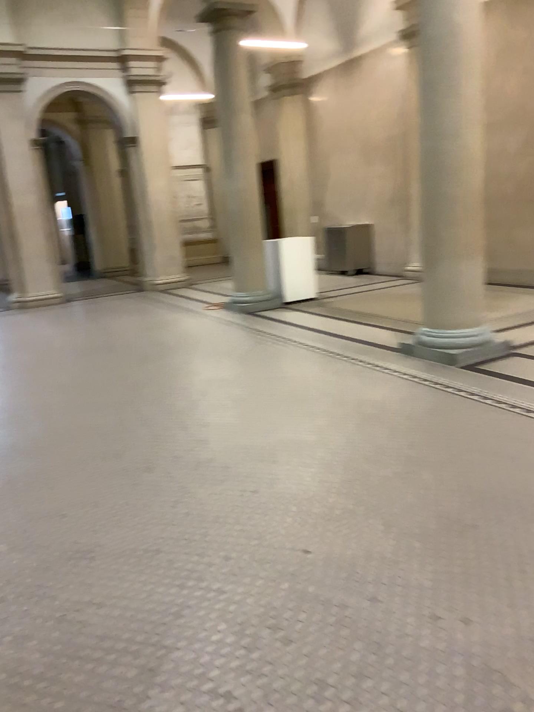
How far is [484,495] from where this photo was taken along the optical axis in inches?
117

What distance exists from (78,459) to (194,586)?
1719 millimetres

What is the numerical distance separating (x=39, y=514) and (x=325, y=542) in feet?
5.06

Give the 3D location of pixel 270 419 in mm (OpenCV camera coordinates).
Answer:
(29, 518, 4266)

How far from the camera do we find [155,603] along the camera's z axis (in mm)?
2326

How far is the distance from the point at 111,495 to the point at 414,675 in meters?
1.94

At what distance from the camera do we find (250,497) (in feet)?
10.2

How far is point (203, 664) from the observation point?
1.99m

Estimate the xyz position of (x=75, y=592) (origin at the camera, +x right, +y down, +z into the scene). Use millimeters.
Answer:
(-786, 1007, 2439)

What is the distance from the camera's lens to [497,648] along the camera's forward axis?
1.98 meters

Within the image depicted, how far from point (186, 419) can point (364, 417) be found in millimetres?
1306

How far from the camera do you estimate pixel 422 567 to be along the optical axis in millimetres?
2426

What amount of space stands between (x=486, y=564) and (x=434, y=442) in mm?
1264

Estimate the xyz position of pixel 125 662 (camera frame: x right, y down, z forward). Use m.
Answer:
(-0.48, 1.08, 2.04)

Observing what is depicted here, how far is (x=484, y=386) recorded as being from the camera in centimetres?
458

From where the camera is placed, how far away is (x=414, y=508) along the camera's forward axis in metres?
2.88

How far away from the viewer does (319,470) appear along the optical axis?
339 centimetres

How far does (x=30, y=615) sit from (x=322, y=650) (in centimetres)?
116
